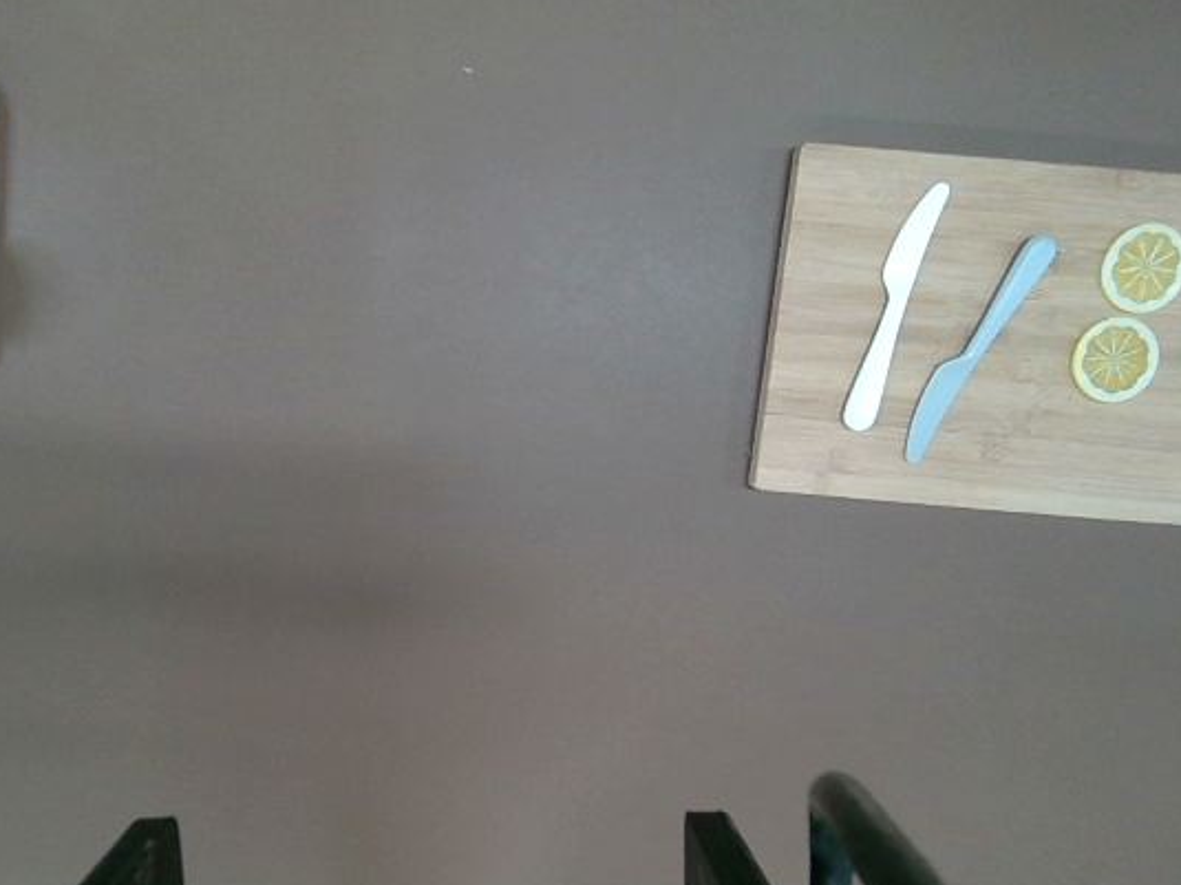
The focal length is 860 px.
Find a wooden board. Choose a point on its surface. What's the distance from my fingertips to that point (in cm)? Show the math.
Where the fingertips would meet: pixel (432, 826), depth ≈ 16.4 cm
Wooden board: pixel (1025, 444), depth ≈ 60.9 cm
Ahead = object depth − fingertip depth = 60.9 − 16.4 = 44.5 cm
Right of the fingertips ≈ 39.7 cm
Down from the fingertips ≈ -11.1 cm
Straight-line distance = √(ahead² + right² + down²) = √(44.5² + 39.7² + (-11.1)²) = 60.7 cm
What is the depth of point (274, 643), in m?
0.652
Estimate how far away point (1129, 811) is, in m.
0.669
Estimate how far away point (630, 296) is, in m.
0.603
